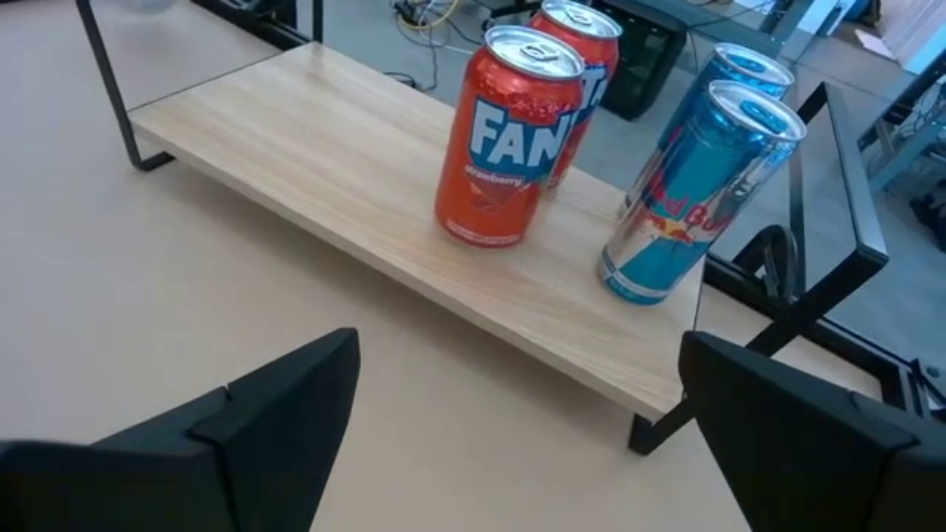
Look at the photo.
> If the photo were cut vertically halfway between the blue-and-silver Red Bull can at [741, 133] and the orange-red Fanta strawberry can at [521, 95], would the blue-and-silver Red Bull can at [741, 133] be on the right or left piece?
right
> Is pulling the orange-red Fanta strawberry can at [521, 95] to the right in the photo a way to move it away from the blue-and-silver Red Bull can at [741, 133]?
no
